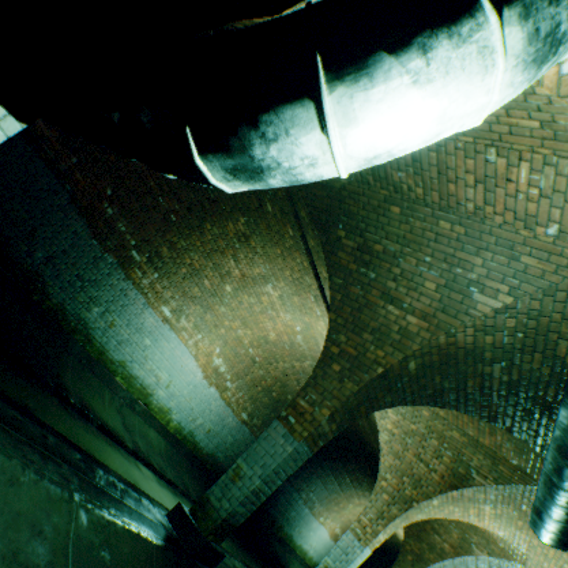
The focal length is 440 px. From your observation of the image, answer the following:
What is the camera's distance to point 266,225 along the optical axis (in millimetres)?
8277

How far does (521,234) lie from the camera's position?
435 centimetres

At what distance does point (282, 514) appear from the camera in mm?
17161

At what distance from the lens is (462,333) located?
16.9 ft

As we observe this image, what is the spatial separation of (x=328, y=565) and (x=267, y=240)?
21.9 ft

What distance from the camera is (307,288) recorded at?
8.71 meters

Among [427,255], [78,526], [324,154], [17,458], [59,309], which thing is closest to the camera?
[324,154]

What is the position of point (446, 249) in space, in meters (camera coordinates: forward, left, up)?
(5.02, -1.71, 0.36)

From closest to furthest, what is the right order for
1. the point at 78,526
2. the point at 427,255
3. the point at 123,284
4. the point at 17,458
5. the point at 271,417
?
the point at 17,458 → the point at 78,526 → the point at 427,255 → the point at 123,284 → the point at 271,417

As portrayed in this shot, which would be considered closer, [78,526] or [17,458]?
[17,458]

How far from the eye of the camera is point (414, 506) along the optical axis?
8.99 m

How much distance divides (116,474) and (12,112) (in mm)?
5429

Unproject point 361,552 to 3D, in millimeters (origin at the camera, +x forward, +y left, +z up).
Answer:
(8832, -1512, -5401)

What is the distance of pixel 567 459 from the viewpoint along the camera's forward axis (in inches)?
175

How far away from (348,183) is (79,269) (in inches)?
203

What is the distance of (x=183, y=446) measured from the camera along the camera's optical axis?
37.7 feet

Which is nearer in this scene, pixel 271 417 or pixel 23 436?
pixel 23 436

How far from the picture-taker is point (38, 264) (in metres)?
7.24

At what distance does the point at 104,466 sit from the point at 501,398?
541 centimetres

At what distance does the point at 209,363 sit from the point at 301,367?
2659 millimetres

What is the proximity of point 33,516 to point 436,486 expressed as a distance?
8061 mm

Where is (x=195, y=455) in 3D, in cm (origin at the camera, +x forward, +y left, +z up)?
(1201, 256, -490)

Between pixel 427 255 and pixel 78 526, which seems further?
pixel 427 255
